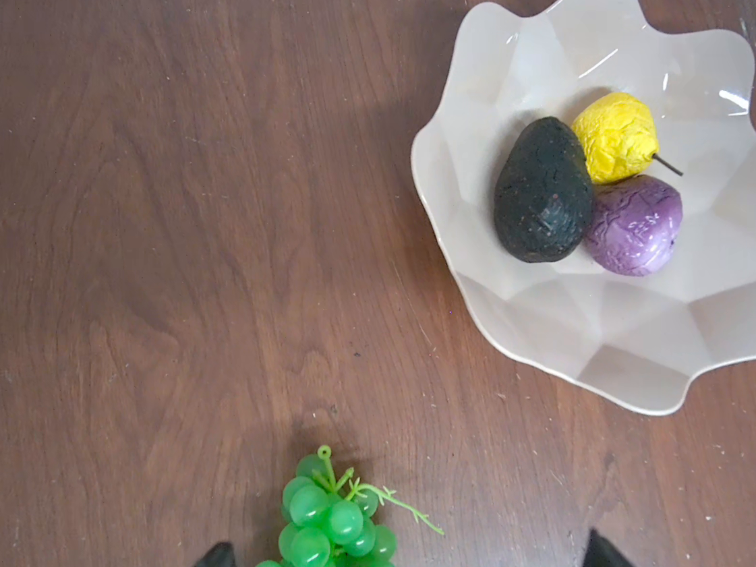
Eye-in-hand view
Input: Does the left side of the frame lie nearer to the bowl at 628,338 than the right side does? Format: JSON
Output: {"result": "no"}
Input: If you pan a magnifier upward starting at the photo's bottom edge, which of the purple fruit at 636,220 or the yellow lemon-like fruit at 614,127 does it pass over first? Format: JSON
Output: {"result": "the purple fruit"}
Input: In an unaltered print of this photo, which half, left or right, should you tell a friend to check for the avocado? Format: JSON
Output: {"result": "right"}
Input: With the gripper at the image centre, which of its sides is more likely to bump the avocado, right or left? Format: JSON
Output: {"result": "right"}
